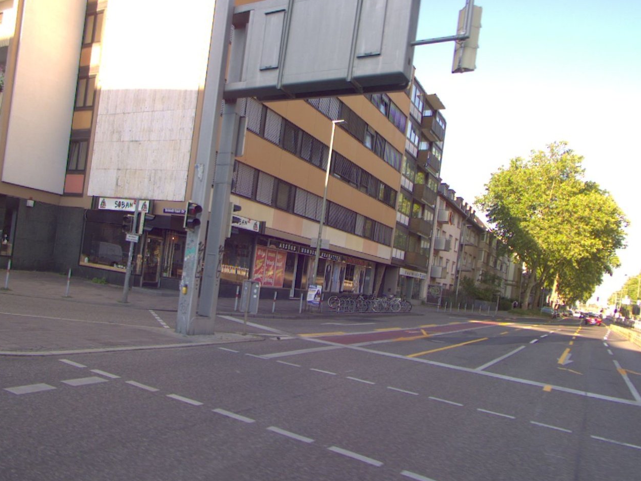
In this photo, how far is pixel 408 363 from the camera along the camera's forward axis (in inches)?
435

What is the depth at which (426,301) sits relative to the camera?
166 ft

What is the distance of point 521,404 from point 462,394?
921mm

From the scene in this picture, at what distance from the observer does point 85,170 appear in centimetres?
2158

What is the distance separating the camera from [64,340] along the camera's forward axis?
8062 mm

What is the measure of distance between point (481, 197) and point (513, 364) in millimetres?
61733

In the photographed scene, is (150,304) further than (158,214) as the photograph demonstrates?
No

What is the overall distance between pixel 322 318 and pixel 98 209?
10752 millimetres

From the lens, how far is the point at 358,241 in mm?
33814

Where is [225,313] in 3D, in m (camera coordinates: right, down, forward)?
(-3.42, 2.53, 17.77)

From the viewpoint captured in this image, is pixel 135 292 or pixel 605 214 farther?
pixel 605 214

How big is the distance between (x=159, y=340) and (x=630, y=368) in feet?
48.7

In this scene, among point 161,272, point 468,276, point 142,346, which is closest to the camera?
point 142,346

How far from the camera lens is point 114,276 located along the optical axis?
20.2 metres

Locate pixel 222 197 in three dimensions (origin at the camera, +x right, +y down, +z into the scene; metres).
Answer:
(-2.24, -0.93, 11.28)

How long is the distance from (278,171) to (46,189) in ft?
34.6

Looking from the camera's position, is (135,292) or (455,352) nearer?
(455,352)

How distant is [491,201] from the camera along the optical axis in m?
68.5

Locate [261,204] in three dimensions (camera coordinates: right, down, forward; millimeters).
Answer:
(-2769, -1600, 23319)

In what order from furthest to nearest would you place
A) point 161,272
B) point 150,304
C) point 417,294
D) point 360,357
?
point 417,294 → point 161,272 → point 150,304 → point 360,357

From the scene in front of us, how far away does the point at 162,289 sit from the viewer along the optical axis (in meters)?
21.0

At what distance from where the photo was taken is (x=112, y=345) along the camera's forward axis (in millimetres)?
8263

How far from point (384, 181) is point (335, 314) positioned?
50.5ft
